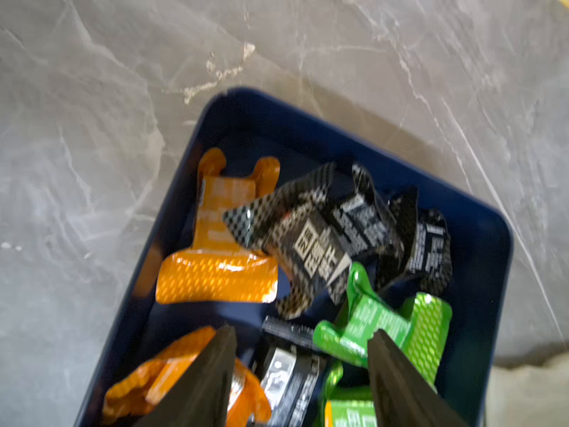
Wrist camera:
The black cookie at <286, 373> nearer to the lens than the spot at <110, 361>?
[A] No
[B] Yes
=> A
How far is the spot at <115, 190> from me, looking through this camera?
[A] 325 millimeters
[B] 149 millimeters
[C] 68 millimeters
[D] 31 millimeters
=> B
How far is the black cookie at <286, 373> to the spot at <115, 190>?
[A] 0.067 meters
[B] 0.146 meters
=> B
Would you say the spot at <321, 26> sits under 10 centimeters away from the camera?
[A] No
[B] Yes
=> A
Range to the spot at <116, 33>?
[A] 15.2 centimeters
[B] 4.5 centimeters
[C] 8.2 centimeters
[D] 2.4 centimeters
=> A
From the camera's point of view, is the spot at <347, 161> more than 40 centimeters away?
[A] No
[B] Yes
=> A
